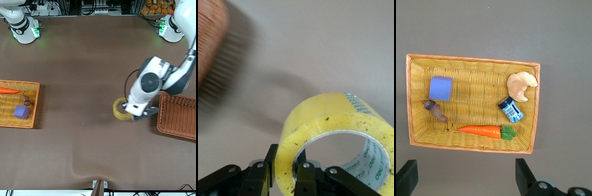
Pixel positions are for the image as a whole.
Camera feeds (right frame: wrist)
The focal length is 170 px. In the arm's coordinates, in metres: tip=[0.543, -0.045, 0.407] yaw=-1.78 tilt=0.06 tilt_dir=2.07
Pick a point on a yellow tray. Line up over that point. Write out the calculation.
Yellow tray: at (473, 145)
Going straight down, the gripper lands at: (479, 99)
Gap right in the image ≈ -0.019 m
Gap up in the image ≈ -0.141 m
Image right, in the arm's axes = (cos(yaw), sin(yaw)) = (cos(-1.78), sin(-1.78)) = (-0.208, -0.978)
Image up, in the arm's axes = (-sin(yaw), cos(yaw)) = (0.978, -0.208)
Move = gap right * image right + gap up * image up = -0.019 * (-0.208, -0.978) + (-0.141) * (0.978, -0.208) = (-0.134, 0.048) m
Target = tip + move = (0.543, -0.045) + (-0.134, 0.048) = (0.409, 0.003) m
Length of the move = sqrt((-0.134)^2 + 0.048^2) = 0.142 m
Lined up before the move (within 0.02 m)? 0.142 >= 0.02, so no
